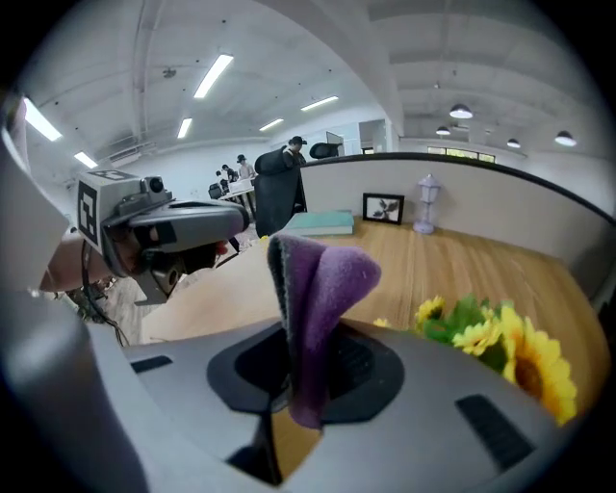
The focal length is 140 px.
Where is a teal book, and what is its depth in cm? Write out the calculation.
Location: (339, 221)
Edge pixels: (287, 224), (353, 222)
Apparent span = √((353 − 287)² + (224 − 222)²) = 66 px
Actual span ≈ 24.3 cm
Distance = focal length × actual span / apparent span = 140 × 24.3 / 66 = 51.5 cm
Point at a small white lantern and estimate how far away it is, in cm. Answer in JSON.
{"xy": [430, 187], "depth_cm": 33.8}
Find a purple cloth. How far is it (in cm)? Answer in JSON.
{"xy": [320, 281], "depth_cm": 7.6}
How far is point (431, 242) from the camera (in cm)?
36.5
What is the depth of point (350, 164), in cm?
51.6
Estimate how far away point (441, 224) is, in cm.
41.3
